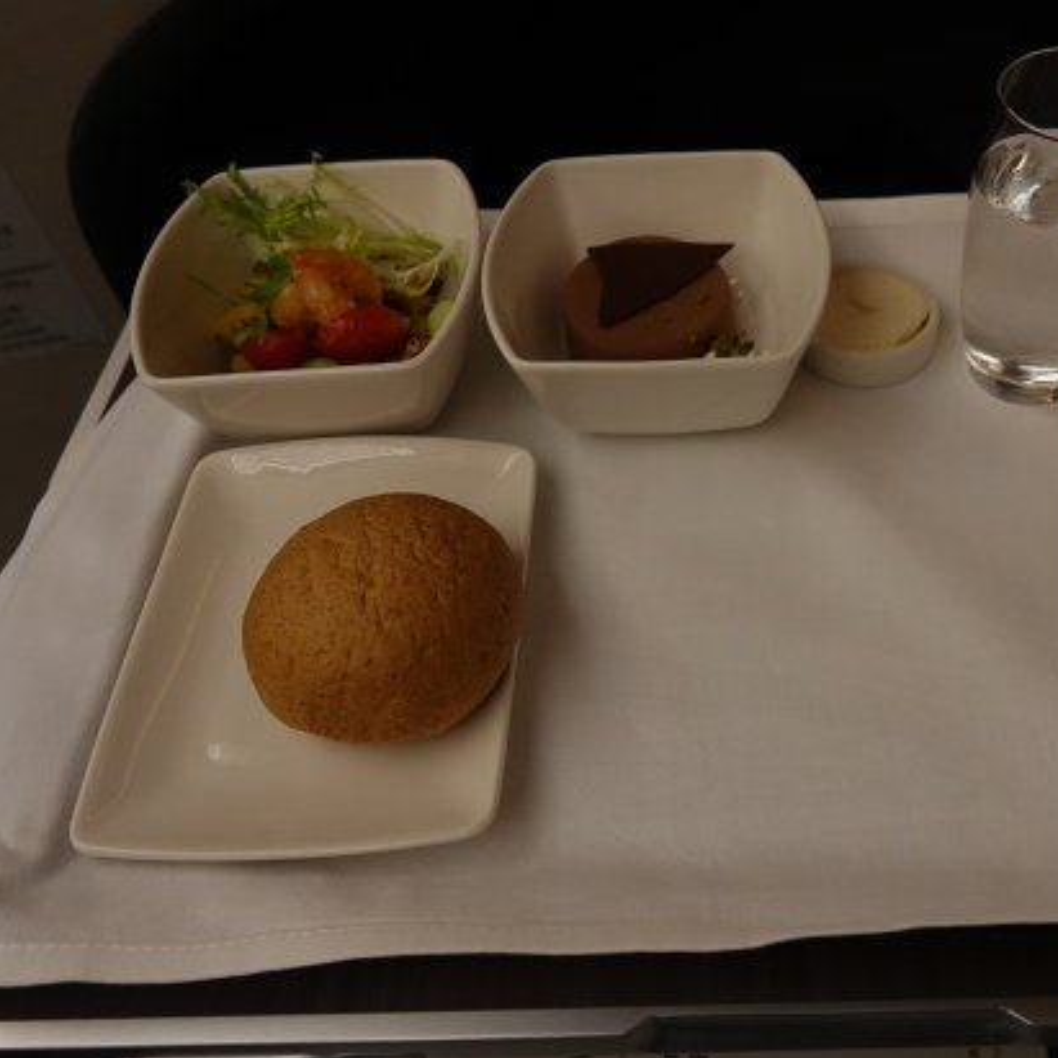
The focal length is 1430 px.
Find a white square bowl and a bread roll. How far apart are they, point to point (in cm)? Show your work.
White square bowl: pixel (302, 392), depth ≈ 45.5 cm
Bread roll: pixel (384, 619), depth ≈ 40.0 cm
Offset across the image ≈ 8.1 cm
Depth offset = 45.5 - 40.0 = 5.5 cm
Straight-line distance = √(offset across the image² + depth offset²) = √(8.1² + 5.5²) = 9.8 cm
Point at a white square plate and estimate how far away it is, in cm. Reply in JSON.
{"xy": [214, 711], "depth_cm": 41.7}
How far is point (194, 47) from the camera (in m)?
0.601
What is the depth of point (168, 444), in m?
0.483
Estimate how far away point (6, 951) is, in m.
0.374
